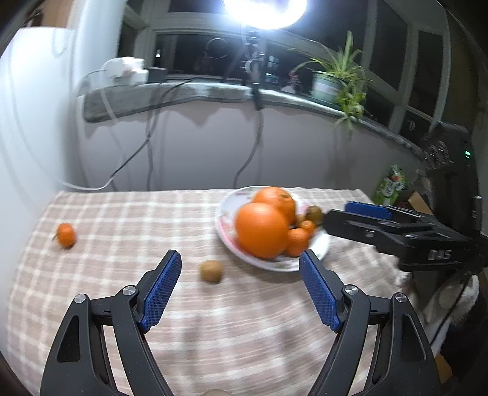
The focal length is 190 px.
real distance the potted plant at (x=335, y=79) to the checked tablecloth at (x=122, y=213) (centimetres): 67.6
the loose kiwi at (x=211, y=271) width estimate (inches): 1.1
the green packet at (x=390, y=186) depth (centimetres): 66.9
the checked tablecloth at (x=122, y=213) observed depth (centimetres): 27.8
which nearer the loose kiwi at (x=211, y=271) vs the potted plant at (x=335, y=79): loose kiwi
